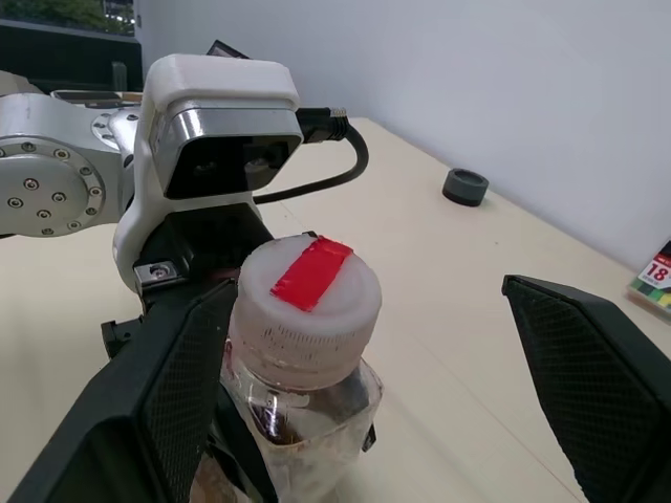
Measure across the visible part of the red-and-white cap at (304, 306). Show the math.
Physical size ≈ 4.8 cm
Opposite edges: (282, 384), (325, 239)
Apparent size = √((325 − 282)² + (384 − 239)²) = 151 px
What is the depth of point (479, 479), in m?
0.26
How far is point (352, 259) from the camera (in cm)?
13.6
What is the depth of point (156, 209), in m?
0.16
